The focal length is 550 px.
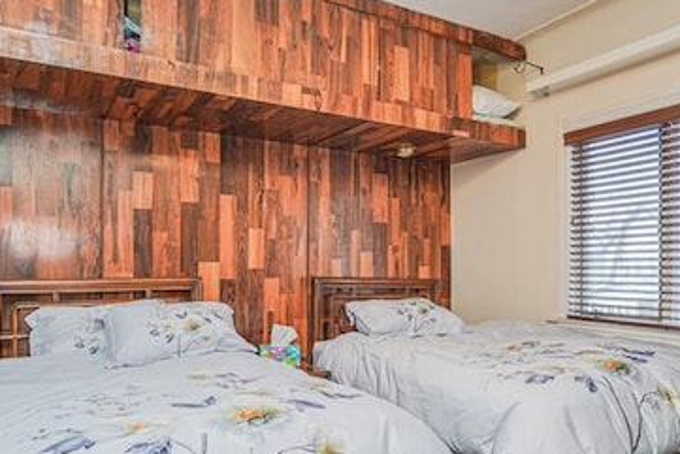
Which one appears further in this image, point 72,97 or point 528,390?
point 72,97

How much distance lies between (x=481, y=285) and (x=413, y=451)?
8.94ft

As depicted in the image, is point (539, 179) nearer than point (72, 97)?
No

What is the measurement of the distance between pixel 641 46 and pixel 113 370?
10.3 feet

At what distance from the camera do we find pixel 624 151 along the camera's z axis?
336 centimetres

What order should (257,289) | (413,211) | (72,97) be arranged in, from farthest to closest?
(413,211) > (257,289) > (72,97)

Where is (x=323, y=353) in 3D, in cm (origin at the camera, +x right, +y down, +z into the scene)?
(-10, 82, 352)

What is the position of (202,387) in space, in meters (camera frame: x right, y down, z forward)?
(-0.48, 0.57, 1.97)

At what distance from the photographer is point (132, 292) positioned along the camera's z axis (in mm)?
3278

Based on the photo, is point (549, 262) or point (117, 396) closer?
point (117, 396)

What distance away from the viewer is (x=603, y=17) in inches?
134

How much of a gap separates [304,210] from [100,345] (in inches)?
63.0

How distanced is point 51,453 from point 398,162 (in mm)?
3347

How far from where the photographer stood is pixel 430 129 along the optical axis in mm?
3482

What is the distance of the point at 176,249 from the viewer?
3.44m

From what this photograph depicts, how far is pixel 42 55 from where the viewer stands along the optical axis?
252 cm

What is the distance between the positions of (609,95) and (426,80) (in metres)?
1.15

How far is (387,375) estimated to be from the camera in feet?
9.21

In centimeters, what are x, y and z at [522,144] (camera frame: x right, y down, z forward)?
(134, -60, 396)

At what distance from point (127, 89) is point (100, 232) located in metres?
0.87

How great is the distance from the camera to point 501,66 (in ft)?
14.0

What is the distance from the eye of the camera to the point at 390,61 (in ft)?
11.4

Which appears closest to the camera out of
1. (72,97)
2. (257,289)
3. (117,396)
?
(117,396)
